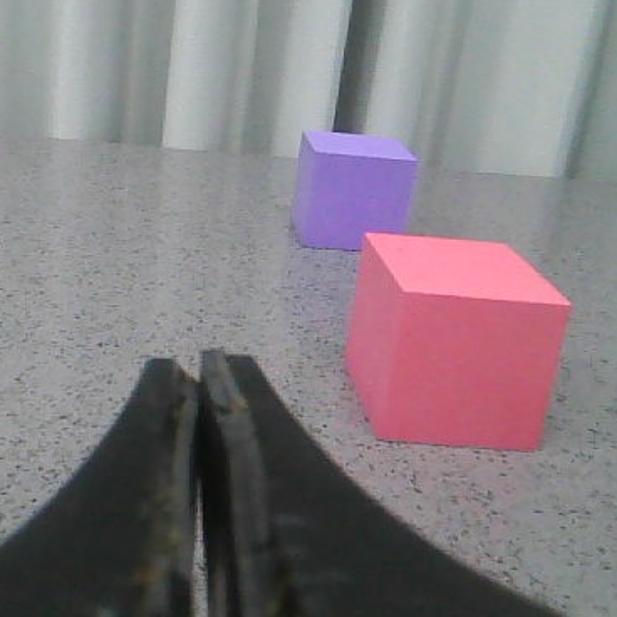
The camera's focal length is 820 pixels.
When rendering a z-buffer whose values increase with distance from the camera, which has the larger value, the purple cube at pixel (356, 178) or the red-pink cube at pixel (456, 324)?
the purple cube
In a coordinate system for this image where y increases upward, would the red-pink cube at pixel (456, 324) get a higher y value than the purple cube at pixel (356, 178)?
no
